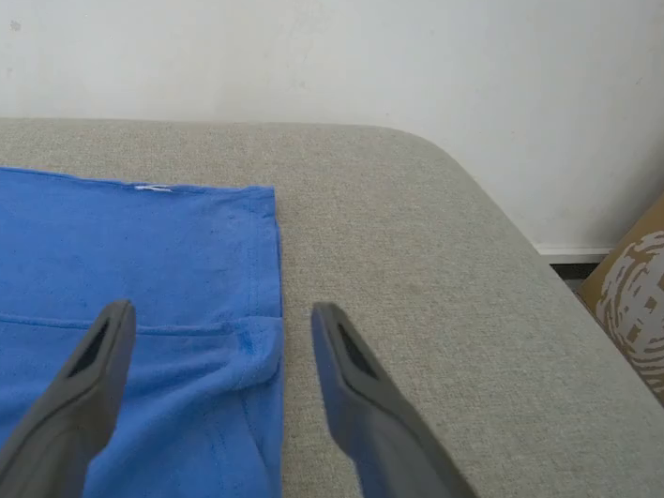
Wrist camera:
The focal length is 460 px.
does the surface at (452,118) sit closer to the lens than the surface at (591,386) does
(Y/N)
N
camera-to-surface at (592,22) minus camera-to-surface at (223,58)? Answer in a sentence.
In this image, the surface at (592,22) is behind the surface at (223,58) by roughly 96 millimetres.
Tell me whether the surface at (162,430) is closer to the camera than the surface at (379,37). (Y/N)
Y
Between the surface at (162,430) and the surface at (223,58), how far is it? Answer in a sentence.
As the crow flies, the surface at (223,58) to the surface at (162,430) is 441 millimetres.
